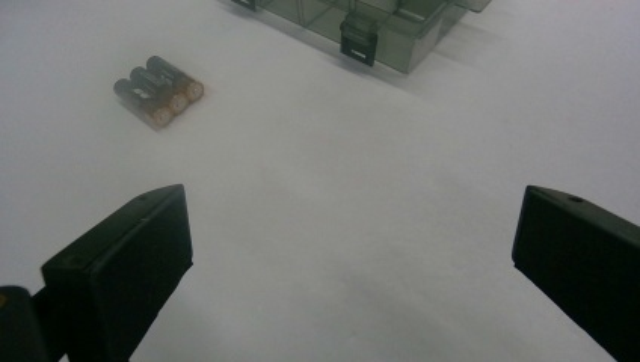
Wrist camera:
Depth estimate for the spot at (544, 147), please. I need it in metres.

0.195m.

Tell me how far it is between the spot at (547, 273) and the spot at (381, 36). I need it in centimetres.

17.6cm.

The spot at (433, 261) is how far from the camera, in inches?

6.6in.

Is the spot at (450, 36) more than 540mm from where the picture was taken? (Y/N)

N.

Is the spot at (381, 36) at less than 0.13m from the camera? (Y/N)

N.

